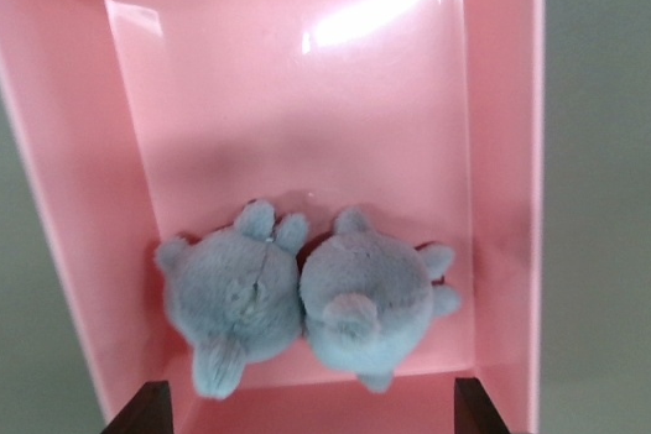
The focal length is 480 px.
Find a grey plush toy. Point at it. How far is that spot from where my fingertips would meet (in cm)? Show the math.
Where the fingertips would meet: pixel (313, 387), depth ≈ 16.4 cm
Grey plush toy: pixel (233, 301), depth ≈ 27.7 cm
Forward = object depth - fingertip depth = 27.7 - 16.4 = 11.3 cm
Right of the fingertips ≈ -5.4 cm
Down from the fingertips ≈ -0.9 cm
Straight-line distance = √(forward² + right² + down²) = √(11.3² + (-5.4)² + (-0.9)²) = 12.6 cm
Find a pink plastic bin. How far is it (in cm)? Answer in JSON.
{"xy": [197, 66], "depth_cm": 29.5}
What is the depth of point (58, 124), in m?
0.249
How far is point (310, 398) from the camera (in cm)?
36.2
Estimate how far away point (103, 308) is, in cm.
27.5
